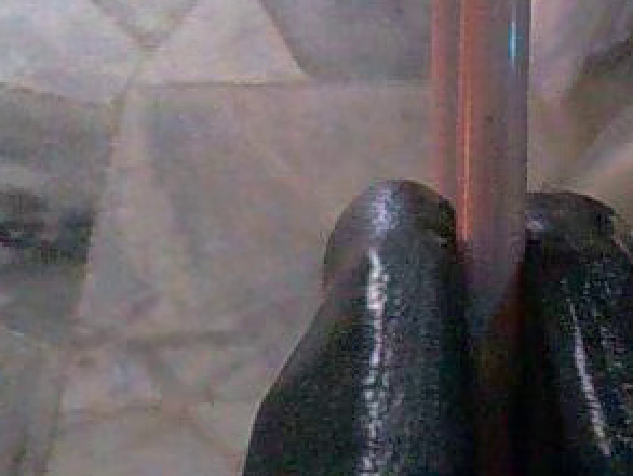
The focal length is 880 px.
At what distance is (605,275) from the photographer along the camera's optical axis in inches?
2.80

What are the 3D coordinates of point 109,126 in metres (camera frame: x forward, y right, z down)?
(0.854, -0.195, -0.107)

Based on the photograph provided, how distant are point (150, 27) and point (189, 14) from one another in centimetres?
4.2

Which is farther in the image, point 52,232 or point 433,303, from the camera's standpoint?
point 52,232

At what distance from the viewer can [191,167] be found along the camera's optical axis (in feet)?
2.771

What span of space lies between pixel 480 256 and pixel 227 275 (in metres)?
0.740

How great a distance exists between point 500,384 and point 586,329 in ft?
0.035

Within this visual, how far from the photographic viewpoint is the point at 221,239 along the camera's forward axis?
82.2 centimetres

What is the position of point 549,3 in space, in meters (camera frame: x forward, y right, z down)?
(0.751, 0.207, -0.208)

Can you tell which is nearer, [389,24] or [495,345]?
[495,345]

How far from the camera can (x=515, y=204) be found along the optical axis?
0.248ft

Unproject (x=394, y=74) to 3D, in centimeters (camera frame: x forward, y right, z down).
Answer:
(90.0, 8.2, -16.9)

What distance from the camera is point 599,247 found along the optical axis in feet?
0.244

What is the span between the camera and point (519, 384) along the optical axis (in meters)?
0.073

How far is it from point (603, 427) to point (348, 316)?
0.021 metres

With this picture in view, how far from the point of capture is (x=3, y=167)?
0.832 metres

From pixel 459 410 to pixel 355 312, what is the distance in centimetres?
1.2

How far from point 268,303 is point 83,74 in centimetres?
29.3

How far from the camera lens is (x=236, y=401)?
769mm

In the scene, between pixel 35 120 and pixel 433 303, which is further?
pixel 35 120

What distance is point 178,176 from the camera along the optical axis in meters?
0.841
